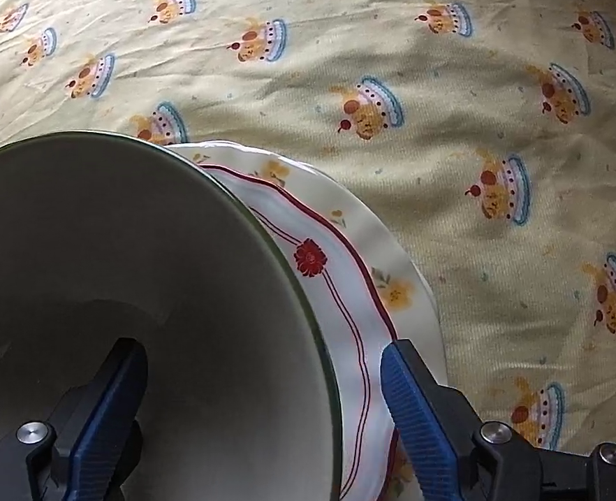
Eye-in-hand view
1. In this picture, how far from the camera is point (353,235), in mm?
159 mm
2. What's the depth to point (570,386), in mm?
172 mm
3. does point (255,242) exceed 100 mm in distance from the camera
No
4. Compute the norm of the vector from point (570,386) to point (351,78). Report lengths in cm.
19.7 cm
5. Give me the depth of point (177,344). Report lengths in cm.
10.7 cm
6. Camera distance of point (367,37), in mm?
232 mm
